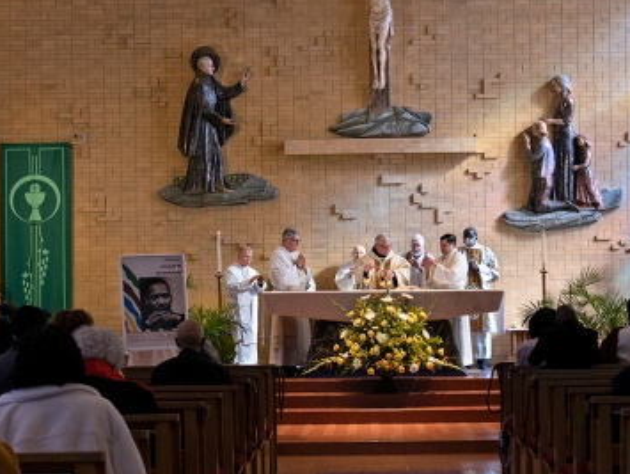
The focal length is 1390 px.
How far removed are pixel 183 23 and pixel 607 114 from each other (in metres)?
4.60

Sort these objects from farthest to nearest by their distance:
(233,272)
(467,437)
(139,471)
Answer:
1. (233,272)
2. (467,437)
3. (139,471)

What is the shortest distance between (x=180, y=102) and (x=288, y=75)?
3.88 ft

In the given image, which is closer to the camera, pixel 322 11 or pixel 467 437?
pixel 467 437

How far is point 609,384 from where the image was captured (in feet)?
19.9

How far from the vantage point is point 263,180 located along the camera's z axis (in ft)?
48.0

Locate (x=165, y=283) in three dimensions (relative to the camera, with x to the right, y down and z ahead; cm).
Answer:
(-123, 38, 1152)

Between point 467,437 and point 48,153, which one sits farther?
point 48,153

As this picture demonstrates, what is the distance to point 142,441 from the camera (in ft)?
14.1

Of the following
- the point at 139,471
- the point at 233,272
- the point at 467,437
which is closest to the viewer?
the point at 139,471

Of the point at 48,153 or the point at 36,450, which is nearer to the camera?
the point at 36,450

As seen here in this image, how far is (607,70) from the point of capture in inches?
573

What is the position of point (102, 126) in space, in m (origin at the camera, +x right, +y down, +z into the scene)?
(-2.25, -1.17, 14.80)

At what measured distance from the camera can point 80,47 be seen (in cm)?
1484

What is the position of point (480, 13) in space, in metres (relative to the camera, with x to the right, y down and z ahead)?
(1.76, -2.38, 14.72)

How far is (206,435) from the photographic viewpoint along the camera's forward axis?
17.9 ft

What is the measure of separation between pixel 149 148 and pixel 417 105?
2875mm

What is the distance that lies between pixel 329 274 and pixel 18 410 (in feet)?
35.7

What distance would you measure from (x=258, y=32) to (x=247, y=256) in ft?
8.82

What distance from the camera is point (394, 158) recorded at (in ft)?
48.1

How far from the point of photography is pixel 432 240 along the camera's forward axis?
47.8 feet

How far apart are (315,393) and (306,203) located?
3.28 metres

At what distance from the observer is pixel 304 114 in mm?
14729
